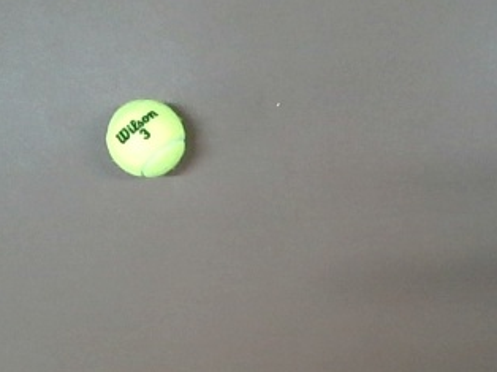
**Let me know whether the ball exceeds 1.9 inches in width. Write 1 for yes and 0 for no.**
1

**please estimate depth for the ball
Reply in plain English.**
The depth is 20.5 inches.

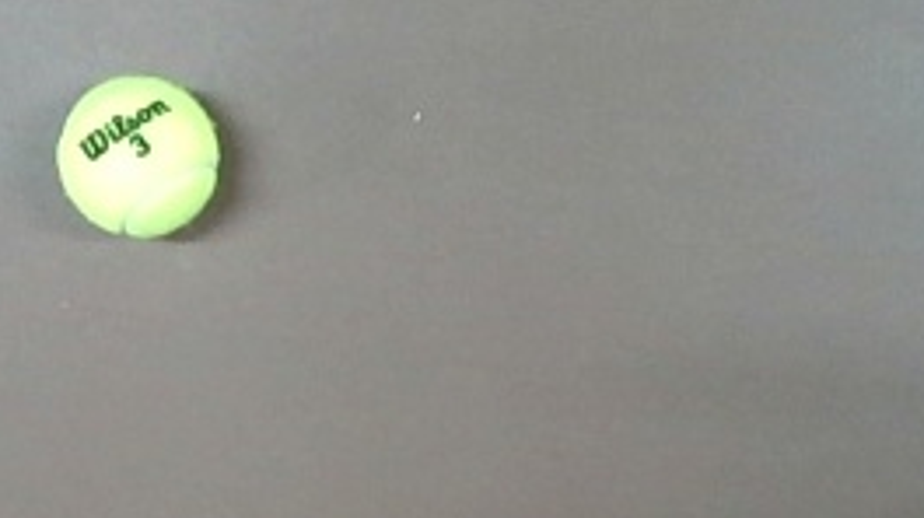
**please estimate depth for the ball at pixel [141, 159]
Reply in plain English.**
The depth is 22.1 inches.

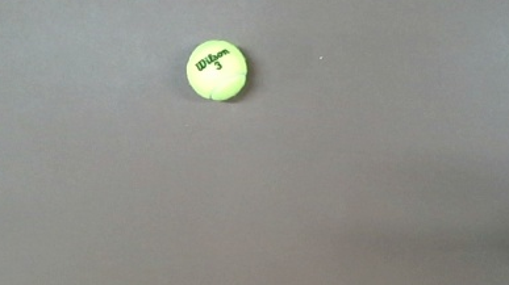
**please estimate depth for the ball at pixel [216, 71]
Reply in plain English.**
The depth is 22.2 inches.

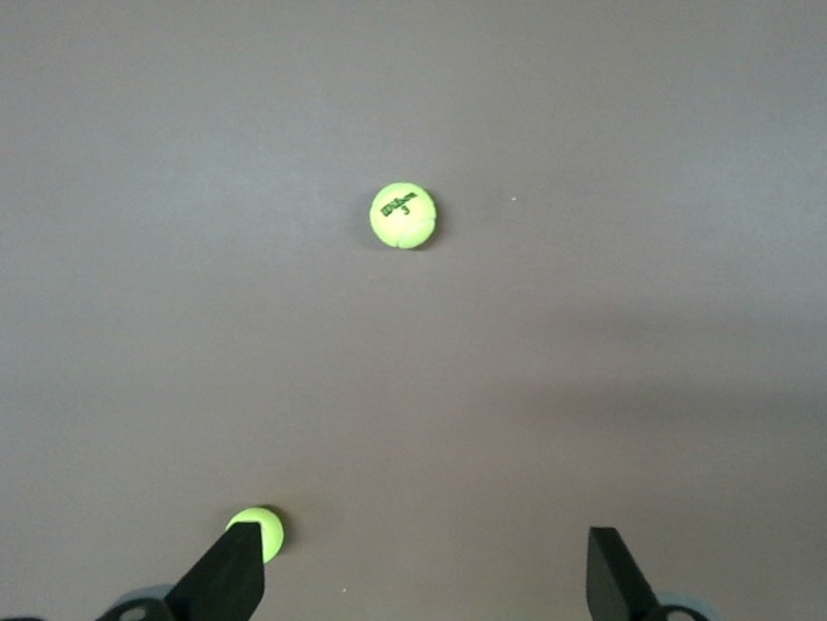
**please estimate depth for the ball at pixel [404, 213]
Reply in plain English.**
The depth is 22.2 inches.

